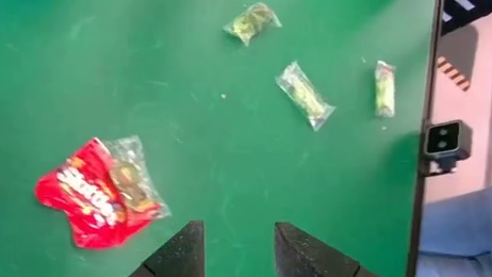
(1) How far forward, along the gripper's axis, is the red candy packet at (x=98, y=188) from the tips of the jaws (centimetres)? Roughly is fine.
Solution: 16 centimetres.
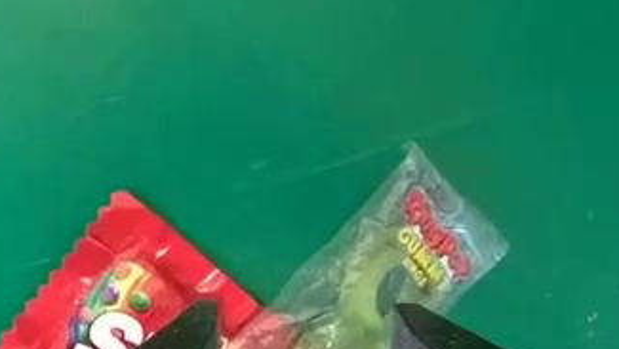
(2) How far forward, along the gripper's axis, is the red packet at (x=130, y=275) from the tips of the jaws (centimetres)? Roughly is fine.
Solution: 2 centimetres.
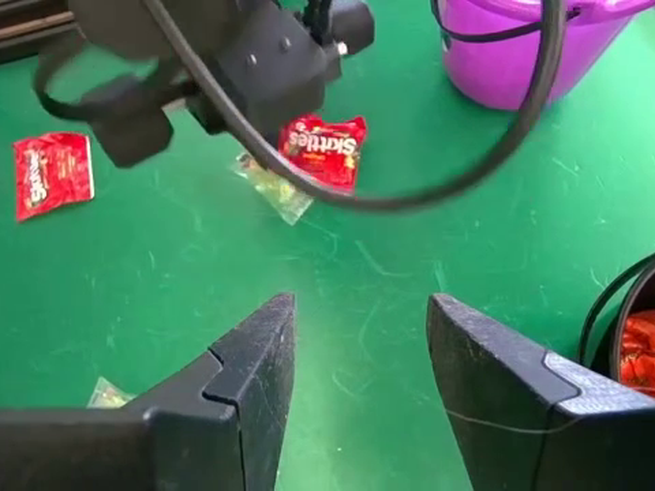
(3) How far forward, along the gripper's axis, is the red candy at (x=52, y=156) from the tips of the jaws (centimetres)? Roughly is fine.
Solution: 32 centimetres.
